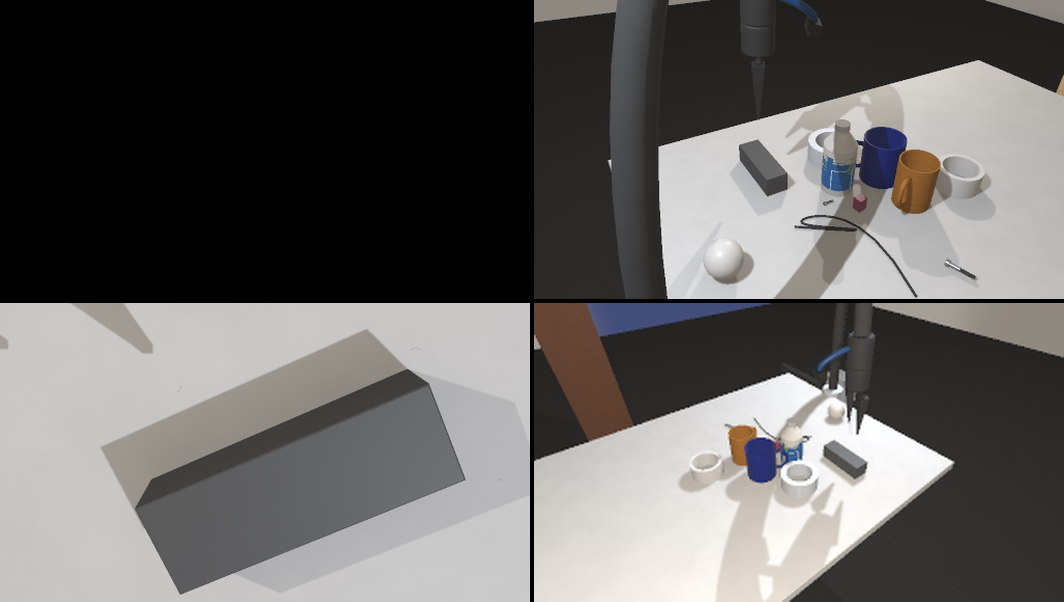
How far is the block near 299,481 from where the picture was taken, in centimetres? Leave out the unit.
28.2
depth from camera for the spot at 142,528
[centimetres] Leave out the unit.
33.6
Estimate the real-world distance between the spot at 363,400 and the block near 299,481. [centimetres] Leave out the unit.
4.9
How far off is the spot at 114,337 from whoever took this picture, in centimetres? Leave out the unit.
30.8
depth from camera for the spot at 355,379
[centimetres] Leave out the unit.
31.3
